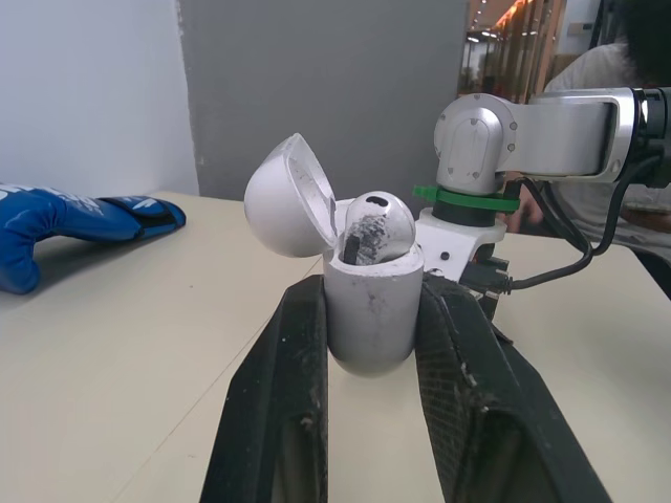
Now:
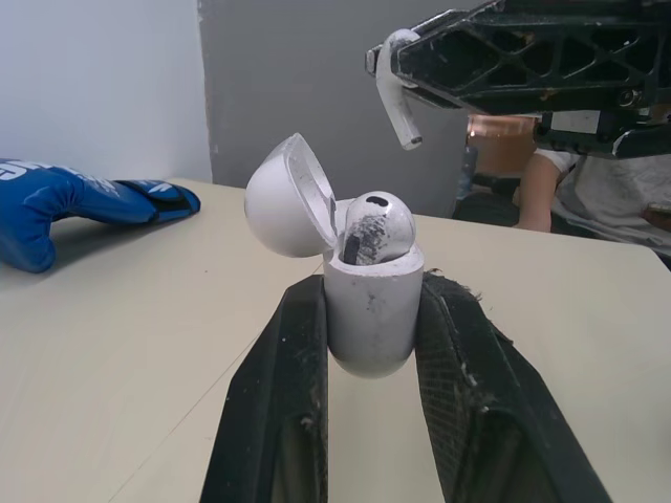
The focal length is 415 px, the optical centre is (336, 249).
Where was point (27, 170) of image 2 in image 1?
[9, 193]
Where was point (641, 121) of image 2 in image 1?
moved
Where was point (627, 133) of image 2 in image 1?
moved
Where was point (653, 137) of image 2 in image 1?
moved
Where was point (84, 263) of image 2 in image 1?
[69, 283]
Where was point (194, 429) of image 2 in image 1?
[179, 448]
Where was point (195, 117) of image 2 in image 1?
[179, 131]
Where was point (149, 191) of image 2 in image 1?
[133, 207]
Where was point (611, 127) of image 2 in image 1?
moved
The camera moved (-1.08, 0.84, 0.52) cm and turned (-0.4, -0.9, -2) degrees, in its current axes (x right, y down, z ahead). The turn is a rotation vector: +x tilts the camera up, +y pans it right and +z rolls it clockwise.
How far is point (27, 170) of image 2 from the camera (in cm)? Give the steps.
Same point in image 1: (9, 193)
Lens distortion: small
With the camera's turn undone = (9, 193) rotated by (0.4, 0.9, 2) degrees = (21, 180)
Shift in y = 180 - 170 = 10 px
Pixels from centre = 180 - 249 = -69 px
Depth = (focal length · move down - pixels from centre · move ahead) / shift = (415 · 0.84 - (-69) · 0.52) / 10 = (348.6 - (-35.88)) / 10 = 384.48 / 10 = 38.4 cm
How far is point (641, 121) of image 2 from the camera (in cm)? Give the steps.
Same point in image 1: it moved, so can't triangulate
Depth by eye ≈ 11.0 cm
